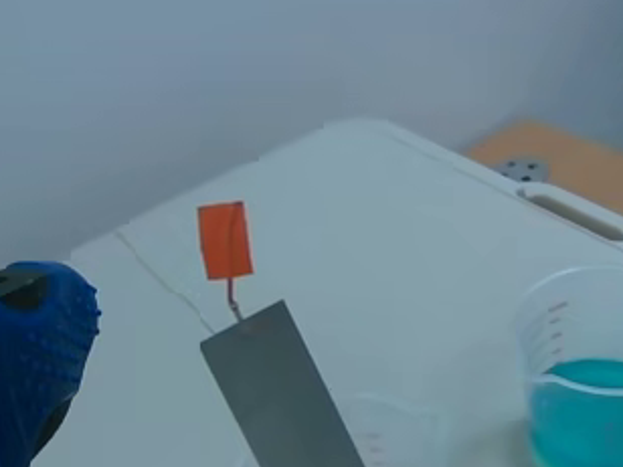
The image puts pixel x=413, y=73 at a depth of 87 cm.
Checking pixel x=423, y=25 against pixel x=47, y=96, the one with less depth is pixel x=47, y=96.
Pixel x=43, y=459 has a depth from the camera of 49 cm.
